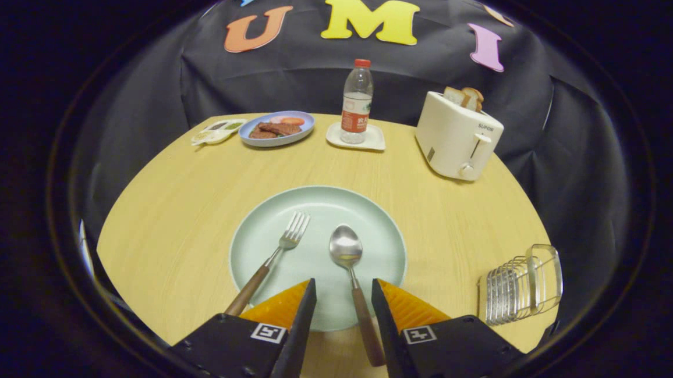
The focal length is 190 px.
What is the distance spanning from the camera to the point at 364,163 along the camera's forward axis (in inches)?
14.71

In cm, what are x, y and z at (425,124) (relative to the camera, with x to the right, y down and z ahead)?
(21.4, -18.7, 39.6)

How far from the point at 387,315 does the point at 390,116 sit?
2.371 ft

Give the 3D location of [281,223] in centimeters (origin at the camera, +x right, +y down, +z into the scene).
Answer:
(-7.4, 5.1, 23.9)

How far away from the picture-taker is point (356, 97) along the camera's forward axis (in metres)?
0.34

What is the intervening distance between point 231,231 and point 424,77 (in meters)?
0.77

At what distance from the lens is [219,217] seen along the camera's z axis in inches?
9.71

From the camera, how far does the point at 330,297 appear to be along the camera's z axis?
0.536ft

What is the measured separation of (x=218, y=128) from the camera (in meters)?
0.49

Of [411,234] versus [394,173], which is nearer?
[411,234]

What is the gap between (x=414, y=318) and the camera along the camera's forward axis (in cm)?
7.2

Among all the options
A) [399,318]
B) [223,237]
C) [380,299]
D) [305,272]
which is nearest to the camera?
[399,318]

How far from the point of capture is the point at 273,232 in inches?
8.93

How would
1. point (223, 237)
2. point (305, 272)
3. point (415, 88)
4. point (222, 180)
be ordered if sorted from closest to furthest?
point (305, 272), point (223, 237), point (222, 180), point (415, 88)

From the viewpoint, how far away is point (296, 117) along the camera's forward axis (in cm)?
51.4

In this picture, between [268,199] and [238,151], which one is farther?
[238,151]

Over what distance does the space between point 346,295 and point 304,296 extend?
0.251ft

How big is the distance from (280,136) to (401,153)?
288 mm

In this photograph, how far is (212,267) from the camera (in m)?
0.18

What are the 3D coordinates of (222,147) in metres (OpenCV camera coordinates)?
(-0.315, -0.136, 0.433)

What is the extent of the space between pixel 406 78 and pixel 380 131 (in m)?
0.33

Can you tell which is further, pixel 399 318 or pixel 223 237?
pixel 223 237

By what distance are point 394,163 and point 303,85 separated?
53.4cm
